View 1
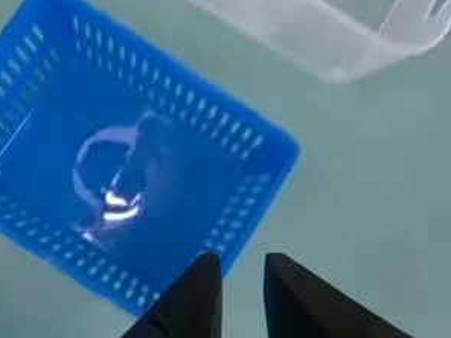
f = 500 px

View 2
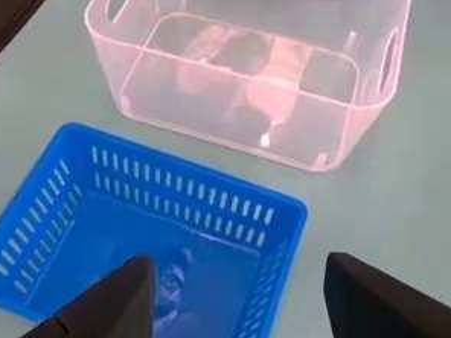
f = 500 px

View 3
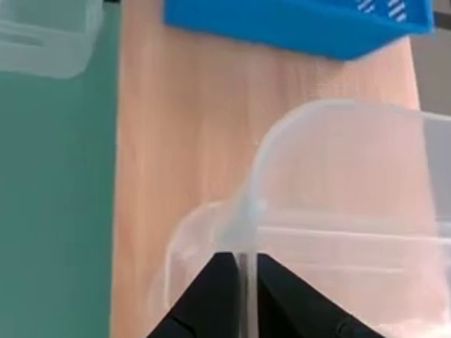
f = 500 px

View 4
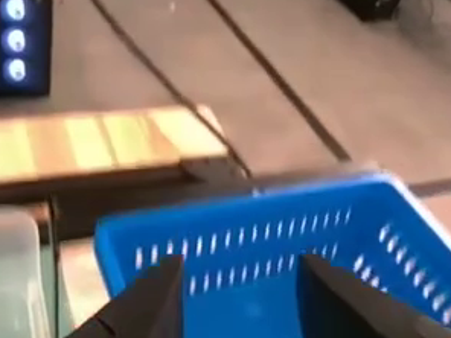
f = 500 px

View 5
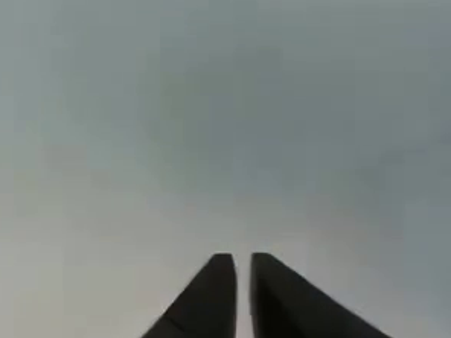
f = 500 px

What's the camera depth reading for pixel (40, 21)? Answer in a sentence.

From the viewpoint of this photo, pixel (40, 21) is 11.8 cm away.

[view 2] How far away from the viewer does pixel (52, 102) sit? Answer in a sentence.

The distance from the camera to pixel (52, 102) comes out to 37.4 cm.

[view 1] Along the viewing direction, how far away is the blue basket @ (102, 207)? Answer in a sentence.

From the lens, the blue basket @ (102, 207) is about 28.6 cm away.

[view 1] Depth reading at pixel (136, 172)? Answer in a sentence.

The camera is separated from pixel (136, 172) by 29.3 cm.

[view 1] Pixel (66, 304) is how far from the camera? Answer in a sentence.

Along the camera's viewing axis, pixel (66, 304) is 27.7 cm out.

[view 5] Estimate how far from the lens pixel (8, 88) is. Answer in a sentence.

The estimated depth of pixel (8, 88) from the camera is 12.2 cm.

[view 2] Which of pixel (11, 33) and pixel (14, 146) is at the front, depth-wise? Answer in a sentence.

When pixel (11, 33) and pixel (14, 146) are compared by distance to the camera, the closer is pixel (14, 146).

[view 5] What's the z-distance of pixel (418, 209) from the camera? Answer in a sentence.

From the lens, pixel (418, 209) is about 13.3 cm away.

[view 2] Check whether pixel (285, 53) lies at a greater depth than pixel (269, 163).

yep

